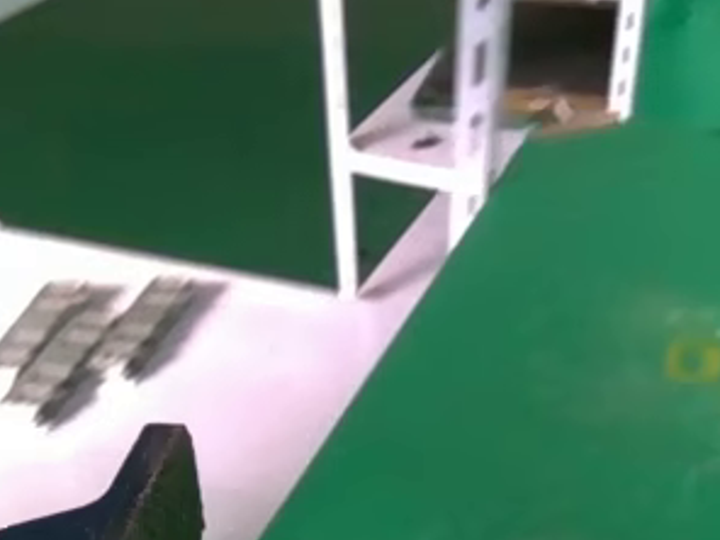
1. the spot at pixel (460, 529) or the spot at pixel (526, 183) nearer to camera
the spot at pixel (460, 529)
2. The spot at pixel (521, 300) — depth?
604 mm
3. How far apart are the spot at pixel (358, 480) and the spot at pixel (526, 183) in real space, point to point?
296 mm
